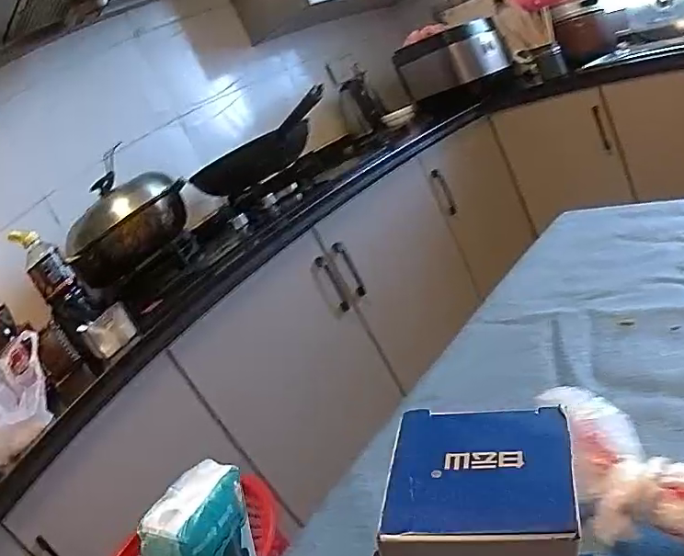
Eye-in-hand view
Prompt: Can you estimate how far the tissue pack at (200, 530) is from the box at (481, 550)? Reply in plain English.
Response: 111 mm

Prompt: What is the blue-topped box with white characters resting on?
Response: The cloth-covered table

Prompt: Tell me which of the tissue pack at (200, 530) and the point at (506, 118) sits nearer to the lens. Reply in plain English.
Response: The tissue pack at (200, 530), it seems.

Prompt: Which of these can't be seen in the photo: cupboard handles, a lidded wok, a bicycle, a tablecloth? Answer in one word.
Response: Bicycle

Prompt: Tell me which of the crumpled wrapper at (636, 486) and the box at (481, 550) sits nearer to the lens. Reply in plain English.
Response: The box is closest.

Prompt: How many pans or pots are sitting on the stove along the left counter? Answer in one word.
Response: Two

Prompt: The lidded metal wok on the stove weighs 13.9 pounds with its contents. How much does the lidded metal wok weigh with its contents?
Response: 13.9 pounds

Prompt: How far does the point at (682, 247) lie from the point of view of this shot? Reply in plain English.
Response: It's 425 mm away.

